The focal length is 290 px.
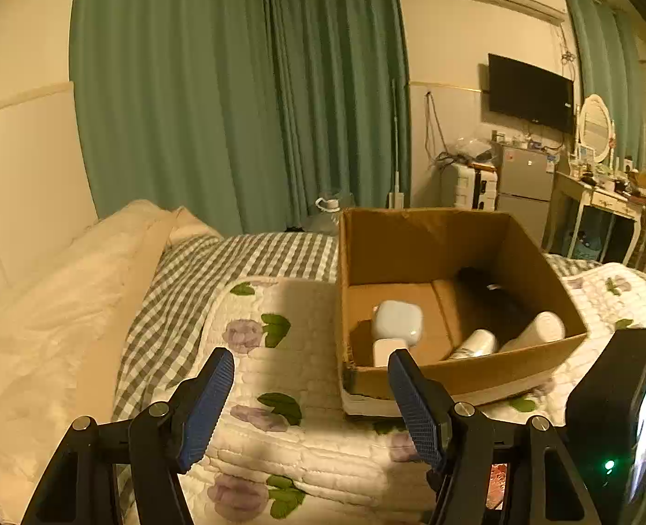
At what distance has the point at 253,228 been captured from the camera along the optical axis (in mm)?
1636

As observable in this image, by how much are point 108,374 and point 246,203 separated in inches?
55.08

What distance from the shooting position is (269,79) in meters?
1.664

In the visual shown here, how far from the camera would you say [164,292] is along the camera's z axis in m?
0.373

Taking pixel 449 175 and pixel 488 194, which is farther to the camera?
pixel 449 175

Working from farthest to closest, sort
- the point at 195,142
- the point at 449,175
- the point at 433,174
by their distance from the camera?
the point at 433,174, the point at 449,175, the point at 195,142

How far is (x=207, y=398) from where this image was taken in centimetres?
8.1

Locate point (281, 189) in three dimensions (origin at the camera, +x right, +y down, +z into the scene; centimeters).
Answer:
(-30.1, -54.3, 204.3)

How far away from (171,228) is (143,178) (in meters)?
0.553

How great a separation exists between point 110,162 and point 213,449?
0.923 metres

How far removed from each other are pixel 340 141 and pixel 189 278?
181.8 cm

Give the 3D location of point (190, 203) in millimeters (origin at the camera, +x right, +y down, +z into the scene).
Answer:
(-568, -260, 1121)

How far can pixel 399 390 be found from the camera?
9.7 centimetres

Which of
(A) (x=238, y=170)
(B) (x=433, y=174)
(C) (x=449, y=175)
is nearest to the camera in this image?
(A) (x=238, y=170)

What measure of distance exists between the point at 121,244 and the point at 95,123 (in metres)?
0.548

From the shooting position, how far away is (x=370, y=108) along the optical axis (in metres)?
1.819

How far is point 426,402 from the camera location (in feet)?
0.255

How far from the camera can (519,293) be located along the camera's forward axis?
272 mm

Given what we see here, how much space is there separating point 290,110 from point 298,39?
1.956ft

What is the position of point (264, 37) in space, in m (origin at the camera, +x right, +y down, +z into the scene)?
(-0.376, -1.583, 1.504)

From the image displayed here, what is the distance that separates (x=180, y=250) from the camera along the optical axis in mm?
476

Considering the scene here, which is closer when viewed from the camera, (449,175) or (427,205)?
(449,175)

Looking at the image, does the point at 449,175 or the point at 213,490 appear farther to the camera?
the point at 449,175
